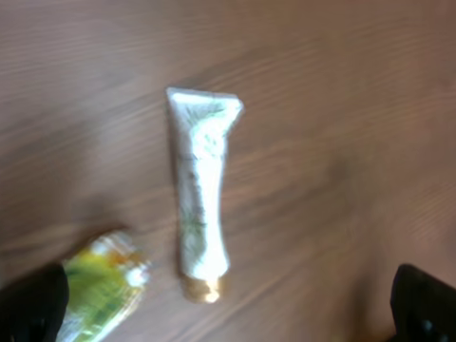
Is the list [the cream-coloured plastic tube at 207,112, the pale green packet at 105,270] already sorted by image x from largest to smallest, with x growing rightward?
Yes
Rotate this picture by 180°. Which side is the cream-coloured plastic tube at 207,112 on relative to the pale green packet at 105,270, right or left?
Left
